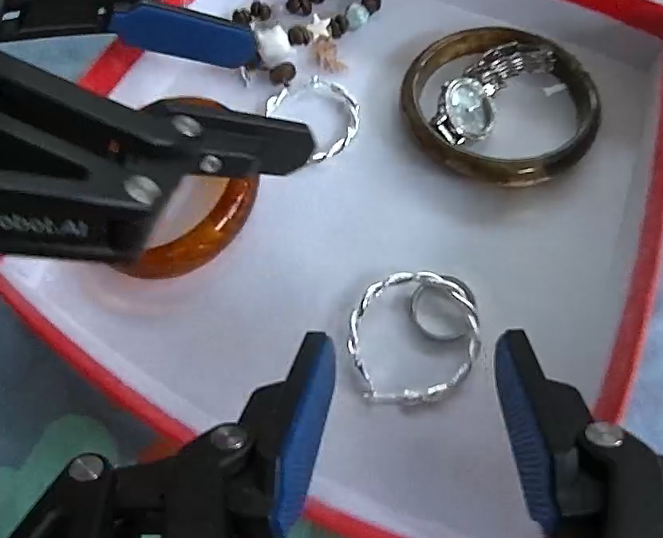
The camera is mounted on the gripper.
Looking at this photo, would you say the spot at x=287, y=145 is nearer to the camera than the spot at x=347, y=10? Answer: yes
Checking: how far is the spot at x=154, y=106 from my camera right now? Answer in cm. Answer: 11.3
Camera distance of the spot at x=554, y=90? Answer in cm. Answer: 16.7
